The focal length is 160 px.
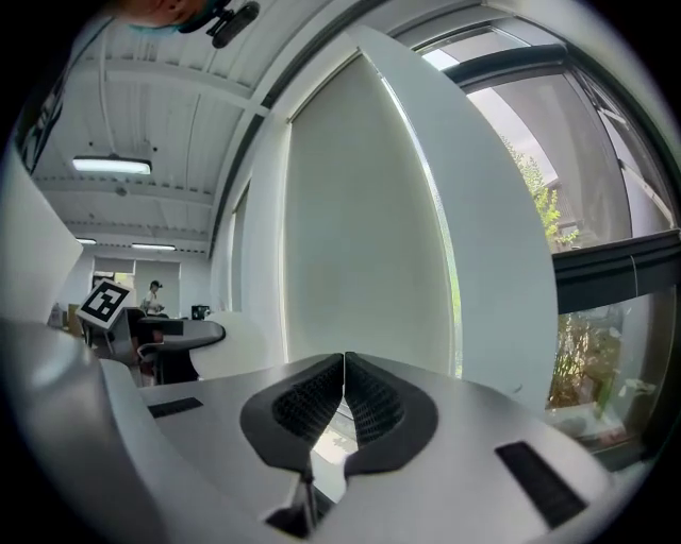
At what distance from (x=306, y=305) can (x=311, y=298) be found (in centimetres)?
4.7

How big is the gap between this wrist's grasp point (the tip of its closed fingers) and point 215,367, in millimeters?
154

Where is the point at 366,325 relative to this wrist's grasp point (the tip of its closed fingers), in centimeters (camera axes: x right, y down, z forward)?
(8.7, 11.1, 37.9)

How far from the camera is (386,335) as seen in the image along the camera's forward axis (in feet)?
1.428

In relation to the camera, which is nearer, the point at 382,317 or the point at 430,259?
the point at 430,259

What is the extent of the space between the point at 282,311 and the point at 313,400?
0.868m

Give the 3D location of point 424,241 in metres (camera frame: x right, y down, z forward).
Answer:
(0.210, -0.080, 0.378)

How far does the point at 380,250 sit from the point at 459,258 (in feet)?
0.729

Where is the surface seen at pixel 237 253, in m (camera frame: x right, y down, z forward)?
(-1.466, -0.281, 2.055)

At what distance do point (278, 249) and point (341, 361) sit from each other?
3.051ft

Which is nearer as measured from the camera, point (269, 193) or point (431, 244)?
point (431, 244)

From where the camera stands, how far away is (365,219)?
510 millimetres

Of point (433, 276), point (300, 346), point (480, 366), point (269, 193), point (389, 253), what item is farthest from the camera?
point (269, 193)

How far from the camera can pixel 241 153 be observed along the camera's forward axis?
1618mm

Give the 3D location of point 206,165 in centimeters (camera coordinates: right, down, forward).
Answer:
(-205.0, -165.7, 175.8)

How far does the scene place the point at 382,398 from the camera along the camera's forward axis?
0.066 meters

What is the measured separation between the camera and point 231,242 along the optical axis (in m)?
2.334

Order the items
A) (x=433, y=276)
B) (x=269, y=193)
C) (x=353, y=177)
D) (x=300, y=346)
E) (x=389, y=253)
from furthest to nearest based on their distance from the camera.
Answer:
(x=269, y=193) → (x=300, y=346) → (x=353, y=177) → (x=389, y=253) → (x=433, y=276)

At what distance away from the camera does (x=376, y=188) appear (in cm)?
48.6

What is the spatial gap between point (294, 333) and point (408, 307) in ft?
1.998

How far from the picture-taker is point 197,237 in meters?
3.604

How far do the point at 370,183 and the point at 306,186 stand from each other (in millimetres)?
426

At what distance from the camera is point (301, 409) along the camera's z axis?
0.065 meters

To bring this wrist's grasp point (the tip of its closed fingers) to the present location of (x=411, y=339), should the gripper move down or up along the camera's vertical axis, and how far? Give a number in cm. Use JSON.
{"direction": "down", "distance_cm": 12.0}

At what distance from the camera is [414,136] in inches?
15.19

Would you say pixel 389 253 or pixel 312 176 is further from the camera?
pixel 312 176

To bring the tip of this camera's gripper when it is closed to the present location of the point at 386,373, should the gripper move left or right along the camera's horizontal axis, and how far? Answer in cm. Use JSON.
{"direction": "right", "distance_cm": 3.1}
